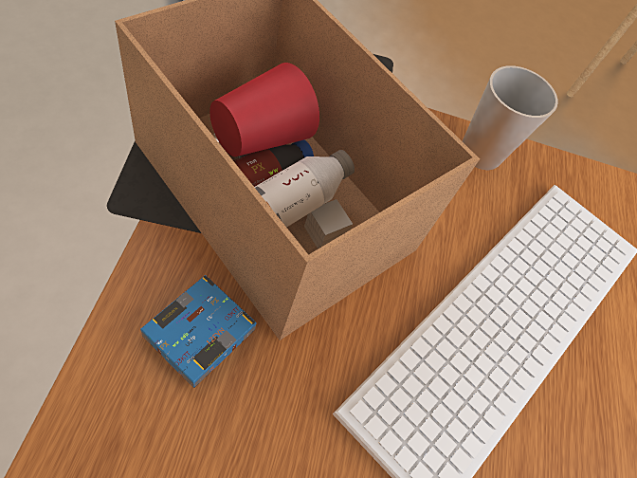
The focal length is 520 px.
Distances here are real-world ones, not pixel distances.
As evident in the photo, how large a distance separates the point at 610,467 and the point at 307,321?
1.109 ft

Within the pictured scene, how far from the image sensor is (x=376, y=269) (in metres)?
0.565

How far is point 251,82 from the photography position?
552mm

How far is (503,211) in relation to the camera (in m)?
0.677

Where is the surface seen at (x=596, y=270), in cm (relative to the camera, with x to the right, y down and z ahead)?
(33.4, 3.8, 63.4)

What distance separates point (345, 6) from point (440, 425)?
5.937 feet

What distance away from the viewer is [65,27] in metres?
1.653

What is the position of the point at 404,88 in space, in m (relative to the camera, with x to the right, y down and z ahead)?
(0.083, -0.146, 0.507)

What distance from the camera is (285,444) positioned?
484 millimetres

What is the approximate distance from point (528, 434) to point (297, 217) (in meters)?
0.322

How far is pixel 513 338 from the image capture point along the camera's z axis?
1.860ft

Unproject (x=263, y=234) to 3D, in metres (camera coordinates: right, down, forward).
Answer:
(-0.046, -0.004, 0.434)

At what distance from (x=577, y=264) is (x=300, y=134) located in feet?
1.215

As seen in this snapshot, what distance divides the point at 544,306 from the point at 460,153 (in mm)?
229

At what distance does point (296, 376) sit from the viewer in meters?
0.517

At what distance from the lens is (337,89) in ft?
1.930

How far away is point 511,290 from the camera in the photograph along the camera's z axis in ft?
1.970

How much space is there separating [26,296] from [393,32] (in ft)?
4.956

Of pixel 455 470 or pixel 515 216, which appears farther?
pixel 515 216
